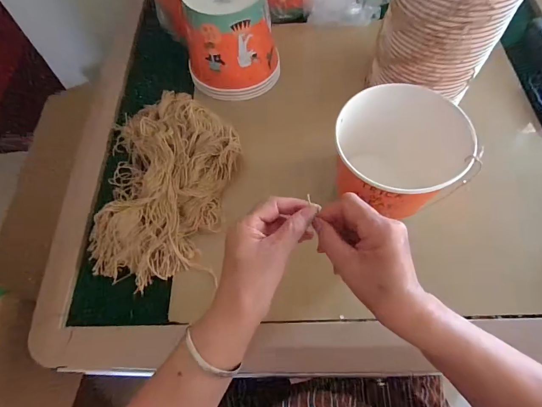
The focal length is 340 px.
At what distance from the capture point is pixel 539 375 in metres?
0.285

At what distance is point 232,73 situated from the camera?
0.571 m

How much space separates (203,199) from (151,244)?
95 mm

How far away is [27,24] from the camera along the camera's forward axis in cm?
104.1

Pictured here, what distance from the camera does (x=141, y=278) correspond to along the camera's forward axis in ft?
1.551

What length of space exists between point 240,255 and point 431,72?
40.1cm

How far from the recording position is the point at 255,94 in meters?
0.623

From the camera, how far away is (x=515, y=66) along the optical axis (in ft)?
2.085

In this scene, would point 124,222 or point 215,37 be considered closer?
point 124,222

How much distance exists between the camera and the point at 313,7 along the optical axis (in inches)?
27.19

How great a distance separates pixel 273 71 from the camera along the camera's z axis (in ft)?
1.998

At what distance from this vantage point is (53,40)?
1.105 metres

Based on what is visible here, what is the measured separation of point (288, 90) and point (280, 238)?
1.799 feet

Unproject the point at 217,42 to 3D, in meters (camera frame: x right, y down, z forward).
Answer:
(-0.084, -0.249, 0.529)

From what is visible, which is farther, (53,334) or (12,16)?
(12,16)

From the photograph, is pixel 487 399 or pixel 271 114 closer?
pixel 487 399

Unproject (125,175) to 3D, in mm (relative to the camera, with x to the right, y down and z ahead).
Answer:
(-232, -44, 543)

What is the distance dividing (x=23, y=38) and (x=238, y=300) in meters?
1.153

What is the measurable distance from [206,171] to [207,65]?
0.185m

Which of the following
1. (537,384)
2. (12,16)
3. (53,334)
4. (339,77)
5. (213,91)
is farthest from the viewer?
(12,16)

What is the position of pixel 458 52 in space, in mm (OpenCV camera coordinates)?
(255, -206, 464)

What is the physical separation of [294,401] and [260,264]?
242 millimetres

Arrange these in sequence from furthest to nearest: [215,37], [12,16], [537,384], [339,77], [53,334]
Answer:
[12,16] → [339,77] → [215,37] → [53,334] → [537,384]
